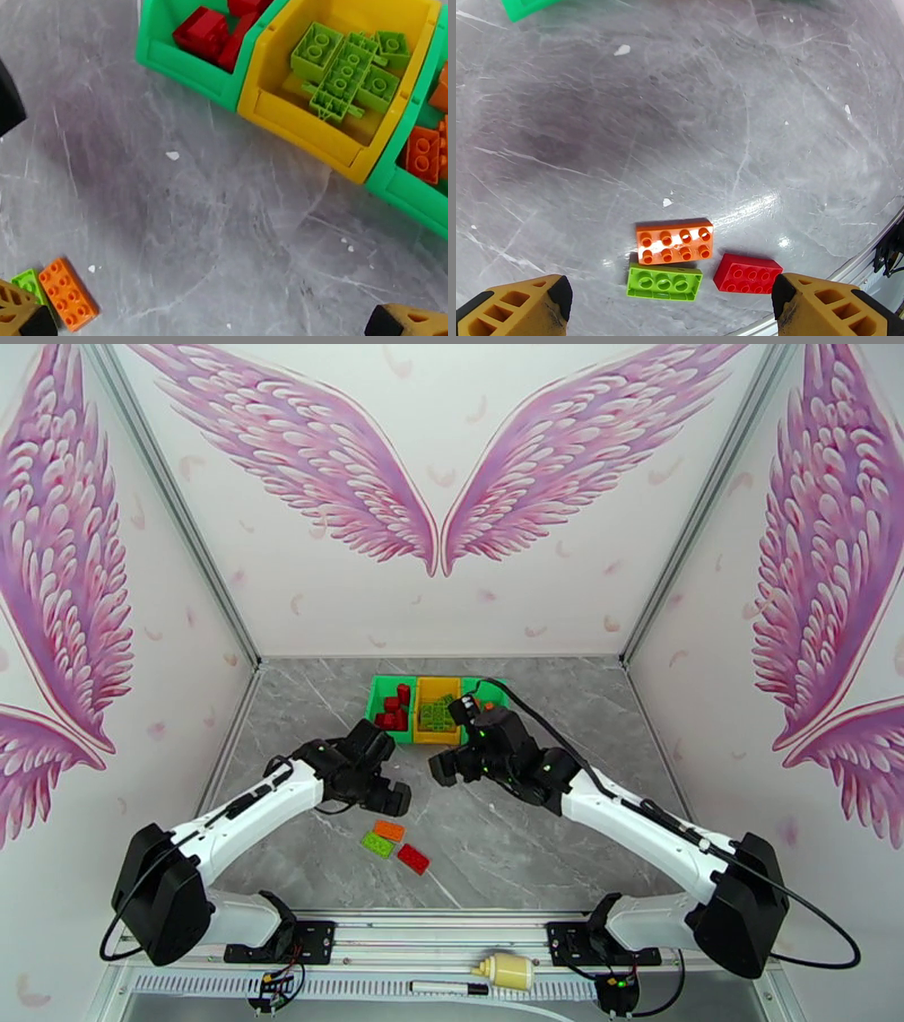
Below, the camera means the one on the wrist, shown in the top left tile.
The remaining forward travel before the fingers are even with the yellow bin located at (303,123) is 20 centimeters.
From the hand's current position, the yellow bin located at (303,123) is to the right.
